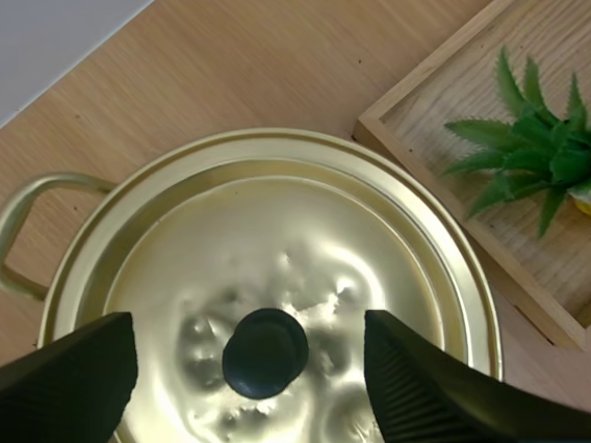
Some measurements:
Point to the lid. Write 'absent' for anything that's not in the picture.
x=296, y=216

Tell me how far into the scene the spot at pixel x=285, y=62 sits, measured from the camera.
0.243 metres.

